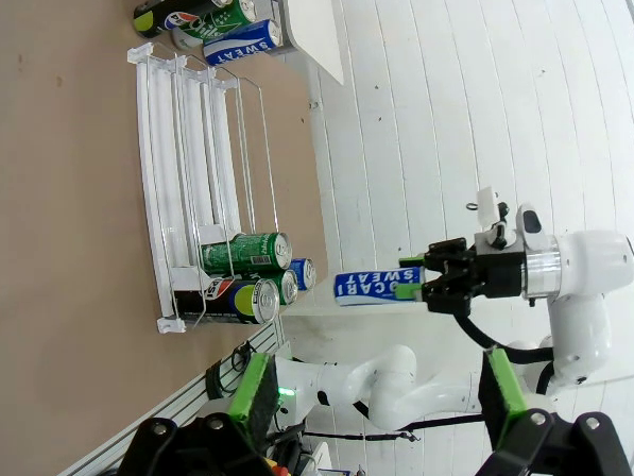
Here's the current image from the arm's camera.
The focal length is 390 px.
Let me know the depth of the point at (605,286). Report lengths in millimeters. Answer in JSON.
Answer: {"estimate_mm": 416}
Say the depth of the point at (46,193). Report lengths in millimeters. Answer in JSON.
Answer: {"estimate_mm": 320}
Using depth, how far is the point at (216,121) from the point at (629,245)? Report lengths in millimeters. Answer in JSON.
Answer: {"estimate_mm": 666}
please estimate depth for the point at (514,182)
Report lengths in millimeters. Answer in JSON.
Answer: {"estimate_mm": 1689}
